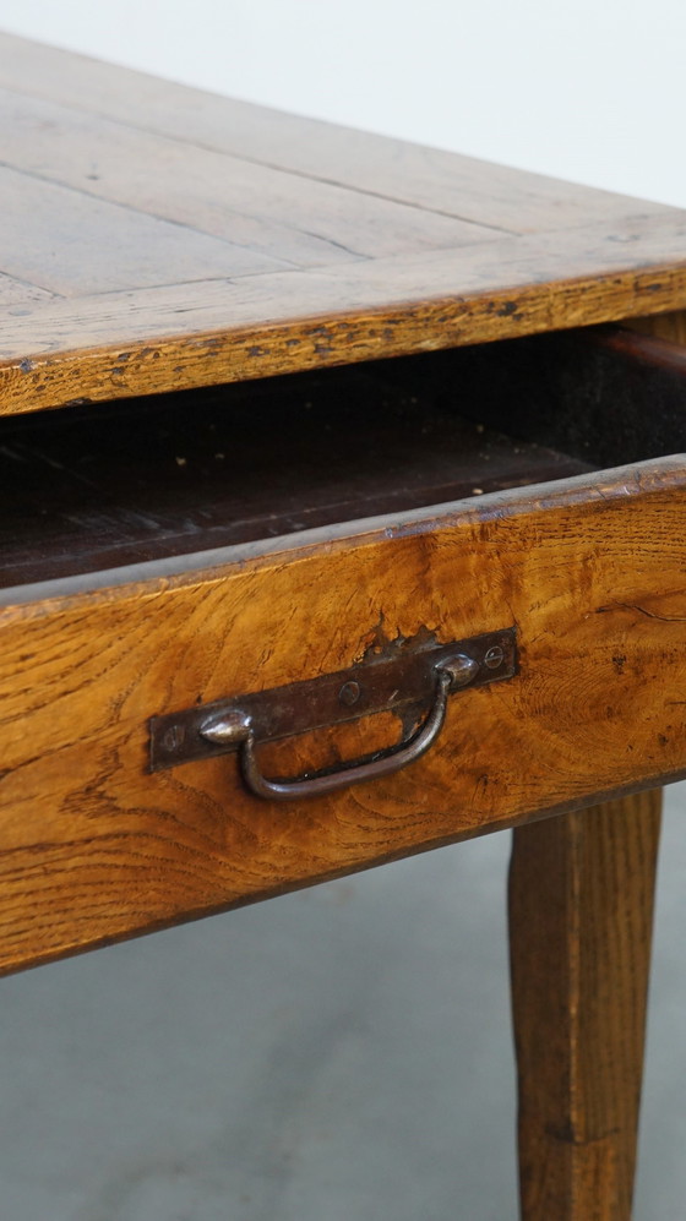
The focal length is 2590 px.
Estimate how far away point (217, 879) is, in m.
0.996
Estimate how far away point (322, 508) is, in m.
1.229
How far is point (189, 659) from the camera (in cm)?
96.0
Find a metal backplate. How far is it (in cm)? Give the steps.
Pixel: (335, 697)
Endpoints: (151, 746), (513, 648)
Apparent span = sqrt((513 - 151)^2 + (746 - 648)^2) = 375 px
Actual span: about 14.5 cm
Depth = focal length * actual span / apparent span = 2590 * 14.5 / 375 = 100.1 cm
